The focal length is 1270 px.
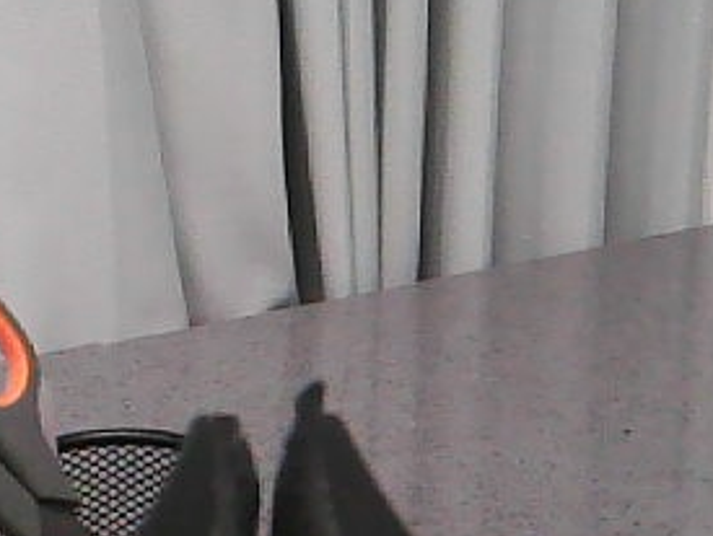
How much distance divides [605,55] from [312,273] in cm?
28.2

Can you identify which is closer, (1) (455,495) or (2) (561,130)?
(1) (455,495)

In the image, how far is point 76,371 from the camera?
721 mm

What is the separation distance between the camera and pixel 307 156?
0.863 metres

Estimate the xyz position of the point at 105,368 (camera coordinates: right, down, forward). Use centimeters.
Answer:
(-14.2, 5.7, 72.3)

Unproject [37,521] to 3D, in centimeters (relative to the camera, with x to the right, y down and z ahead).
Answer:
(-9.3, 7.4, 37.8)

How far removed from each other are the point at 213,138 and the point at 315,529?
744 mm

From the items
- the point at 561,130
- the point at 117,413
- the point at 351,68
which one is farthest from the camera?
the point at 561,130

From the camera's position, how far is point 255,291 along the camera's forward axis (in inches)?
34.54

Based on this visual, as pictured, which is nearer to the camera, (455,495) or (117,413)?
(455,495)

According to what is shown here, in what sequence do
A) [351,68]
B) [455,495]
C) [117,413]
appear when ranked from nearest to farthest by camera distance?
[455,495] → [117,413] → [351,68]

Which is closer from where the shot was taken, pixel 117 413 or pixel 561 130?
pixel 117 413

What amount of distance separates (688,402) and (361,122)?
0.285 m

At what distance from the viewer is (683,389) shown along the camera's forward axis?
0.739 metres

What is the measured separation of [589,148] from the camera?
986mm

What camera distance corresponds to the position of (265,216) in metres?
0.862

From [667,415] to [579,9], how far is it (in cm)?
36.4

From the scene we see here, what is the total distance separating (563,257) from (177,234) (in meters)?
0.301

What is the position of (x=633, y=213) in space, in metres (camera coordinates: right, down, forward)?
(0.222, -0.045, 1.047)

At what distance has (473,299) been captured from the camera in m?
0.866

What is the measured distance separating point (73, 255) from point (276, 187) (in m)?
0.169

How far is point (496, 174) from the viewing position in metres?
0.965

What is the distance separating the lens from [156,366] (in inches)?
28.77
